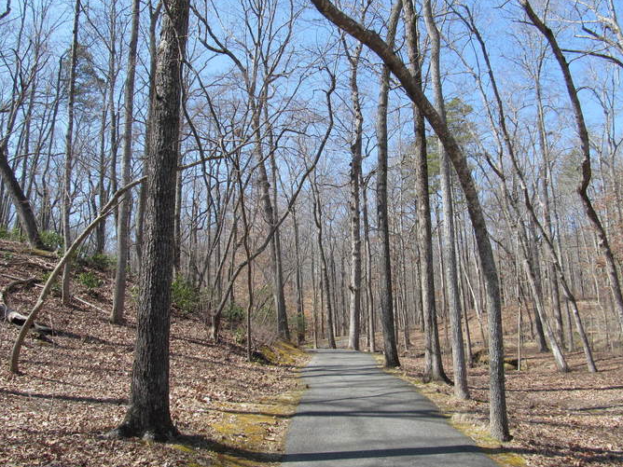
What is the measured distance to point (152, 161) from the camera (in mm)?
5622

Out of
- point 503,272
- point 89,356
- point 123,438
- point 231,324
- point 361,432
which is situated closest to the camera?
point 123,438

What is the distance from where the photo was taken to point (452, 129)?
73.2ft

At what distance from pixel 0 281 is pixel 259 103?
309 inches

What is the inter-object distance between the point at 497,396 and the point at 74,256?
14.0 m

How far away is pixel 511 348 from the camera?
27421mm

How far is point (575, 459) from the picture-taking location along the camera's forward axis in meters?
5.58

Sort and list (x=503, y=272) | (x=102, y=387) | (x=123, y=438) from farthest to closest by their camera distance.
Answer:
(x=503, y=272) > (x=102, y=387) > (x=123, y=438)

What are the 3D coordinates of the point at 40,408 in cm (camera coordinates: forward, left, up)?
(601, 351, -227)

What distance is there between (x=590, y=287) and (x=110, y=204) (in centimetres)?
4892

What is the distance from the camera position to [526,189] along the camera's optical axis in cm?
1655

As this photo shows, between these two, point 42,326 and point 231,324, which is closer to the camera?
point 42,326

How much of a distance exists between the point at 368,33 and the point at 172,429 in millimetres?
5065

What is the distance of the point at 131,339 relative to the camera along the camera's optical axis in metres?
11.0

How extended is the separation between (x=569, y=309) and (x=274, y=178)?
52.5 feet

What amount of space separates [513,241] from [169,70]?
27545mm

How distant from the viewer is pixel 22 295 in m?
11.3

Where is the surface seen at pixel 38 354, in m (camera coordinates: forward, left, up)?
(8.46, 4.99, -2.21)

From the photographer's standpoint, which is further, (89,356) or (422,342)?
(422,342)

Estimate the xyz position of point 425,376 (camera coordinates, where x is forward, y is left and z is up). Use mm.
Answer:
(10912, -2608, -3263)

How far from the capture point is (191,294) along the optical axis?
16.6 m

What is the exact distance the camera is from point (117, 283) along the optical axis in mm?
12138

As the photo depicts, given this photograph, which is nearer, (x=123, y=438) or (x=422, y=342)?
(x=123, y=438)
